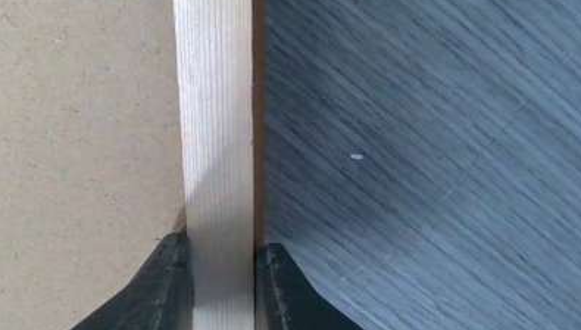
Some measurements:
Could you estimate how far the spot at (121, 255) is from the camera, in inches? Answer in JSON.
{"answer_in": 6.0}

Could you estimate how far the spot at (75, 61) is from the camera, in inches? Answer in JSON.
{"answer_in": 5.2}

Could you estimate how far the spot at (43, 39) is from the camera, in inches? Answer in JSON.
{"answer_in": 5.1}

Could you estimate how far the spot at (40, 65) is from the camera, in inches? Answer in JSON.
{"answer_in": 5.2}

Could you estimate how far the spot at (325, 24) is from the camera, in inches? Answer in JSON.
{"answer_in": 5.3}

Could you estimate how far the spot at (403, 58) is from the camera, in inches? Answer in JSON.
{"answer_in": 5.3}

